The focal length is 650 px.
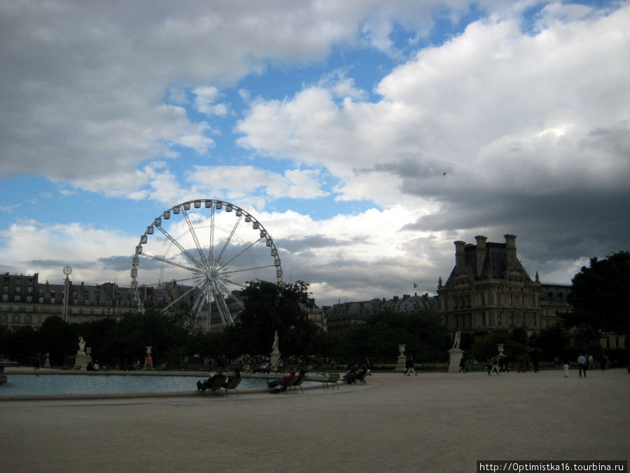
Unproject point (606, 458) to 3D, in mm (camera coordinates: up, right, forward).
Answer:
(-3055, 4014, 9008)

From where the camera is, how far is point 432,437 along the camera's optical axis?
1099 centimetres

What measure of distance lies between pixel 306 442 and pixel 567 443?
161 inches

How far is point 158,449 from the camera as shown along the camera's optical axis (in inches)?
389

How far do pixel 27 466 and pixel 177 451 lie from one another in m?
2.08

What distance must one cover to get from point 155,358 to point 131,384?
31091mm

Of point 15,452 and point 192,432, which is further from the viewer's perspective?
point 192,432

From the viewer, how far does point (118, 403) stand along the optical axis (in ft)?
56.4

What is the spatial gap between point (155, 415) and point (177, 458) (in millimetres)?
5407

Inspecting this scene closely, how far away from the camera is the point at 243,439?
10977 mm

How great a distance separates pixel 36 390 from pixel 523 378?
2148 centimetres

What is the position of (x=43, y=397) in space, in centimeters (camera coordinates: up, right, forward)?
(-428, -722, 1741)

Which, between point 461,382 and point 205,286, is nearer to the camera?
point 461,382

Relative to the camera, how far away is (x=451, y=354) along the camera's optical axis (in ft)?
142

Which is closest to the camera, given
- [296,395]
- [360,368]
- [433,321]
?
[296,395]

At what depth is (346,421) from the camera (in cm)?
1347

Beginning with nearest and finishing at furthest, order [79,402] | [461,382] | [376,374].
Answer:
[79,402], [461,382], [376,374]

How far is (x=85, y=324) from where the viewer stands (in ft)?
259

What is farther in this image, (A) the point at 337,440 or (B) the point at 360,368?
(B) the point at 360,368

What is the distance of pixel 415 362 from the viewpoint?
2244 inches

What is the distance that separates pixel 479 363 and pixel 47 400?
154ft

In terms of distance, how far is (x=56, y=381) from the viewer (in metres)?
32.8

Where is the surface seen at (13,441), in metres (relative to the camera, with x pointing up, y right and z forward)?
(-3.24, -4.77, 10.35)
